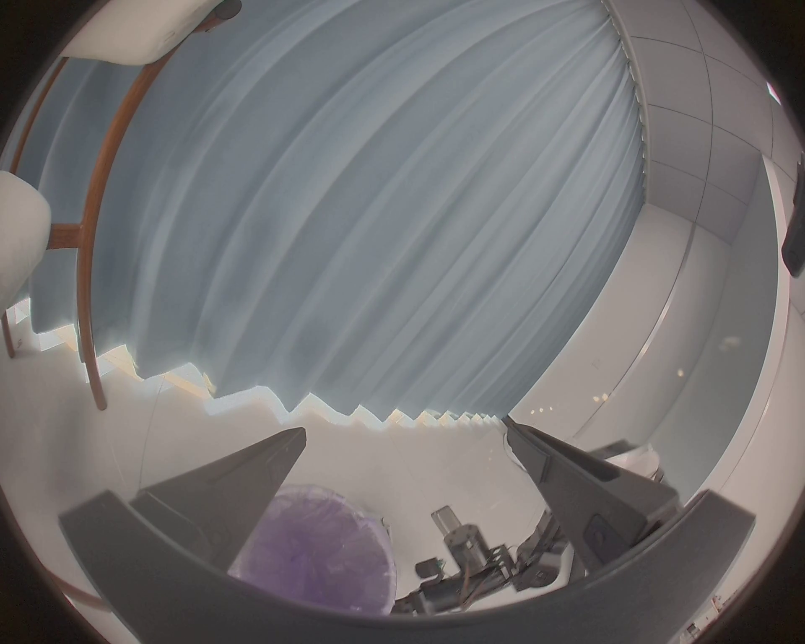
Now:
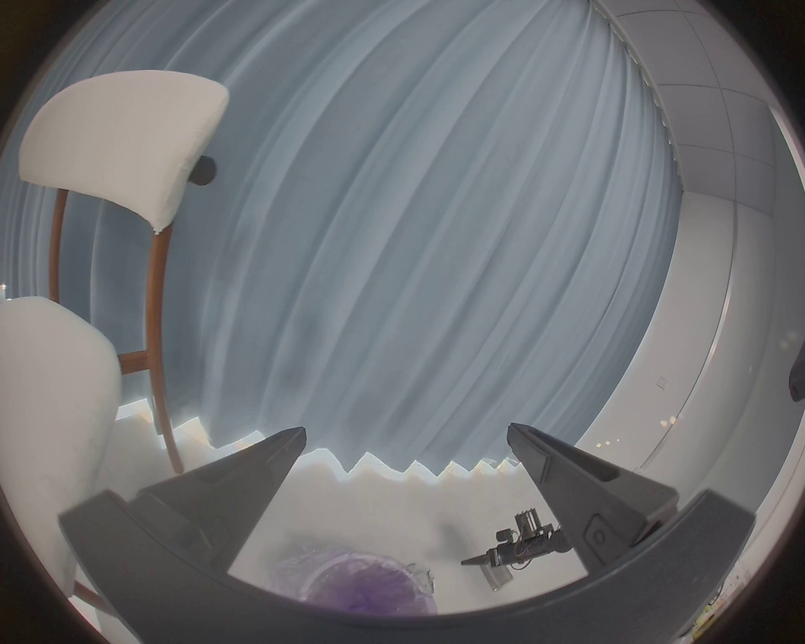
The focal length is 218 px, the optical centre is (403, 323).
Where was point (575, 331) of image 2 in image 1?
[524, 290]
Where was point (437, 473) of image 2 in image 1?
[382, 419]
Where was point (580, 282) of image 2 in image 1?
[536, 243]
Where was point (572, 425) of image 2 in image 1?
[511, 387]
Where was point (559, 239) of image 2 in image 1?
[524, 196]
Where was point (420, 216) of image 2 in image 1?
[399, 134]
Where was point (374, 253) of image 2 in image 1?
[349, 154]
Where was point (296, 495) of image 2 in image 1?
[232, 437]
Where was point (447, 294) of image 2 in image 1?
[413, 217]
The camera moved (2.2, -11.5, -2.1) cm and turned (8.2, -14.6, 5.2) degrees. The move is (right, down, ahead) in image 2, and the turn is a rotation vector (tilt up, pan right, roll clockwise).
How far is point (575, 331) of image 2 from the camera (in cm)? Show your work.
Same point in image 1: (524, 290)
Lens distortion: too large to triangulate
Depth by eye ≈ 73.6 cm
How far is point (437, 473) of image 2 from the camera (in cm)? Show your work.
Same point in image 1: (382, 419)
Lens distortion: too large to triangulate
Depth by eye ≈ 78.9 cm
